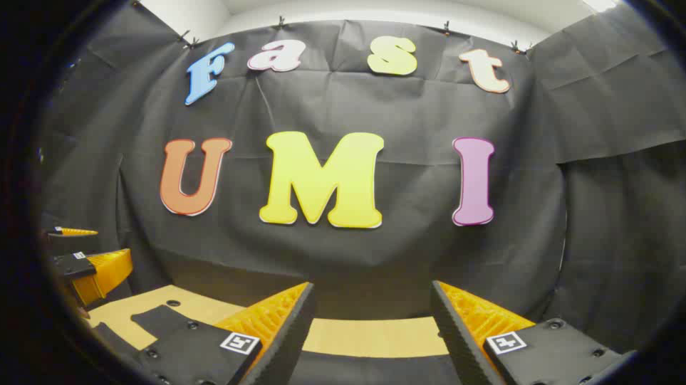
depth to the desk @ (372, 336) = 555 mm
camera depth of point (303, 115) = 680 mm
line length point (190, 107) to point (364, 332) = 1065 mm
